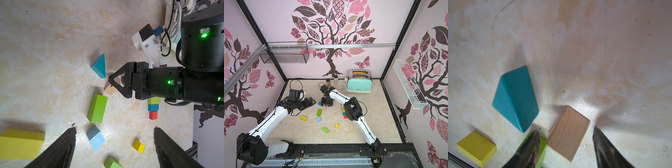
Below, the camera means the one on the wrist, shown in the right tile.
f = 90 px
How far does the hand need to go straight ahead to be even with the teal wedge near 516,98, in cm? 0.5 cm
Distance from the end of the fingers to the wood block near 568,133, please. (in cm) 1.3 cm
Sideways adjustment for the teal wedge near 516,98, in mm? 45 mm to the left
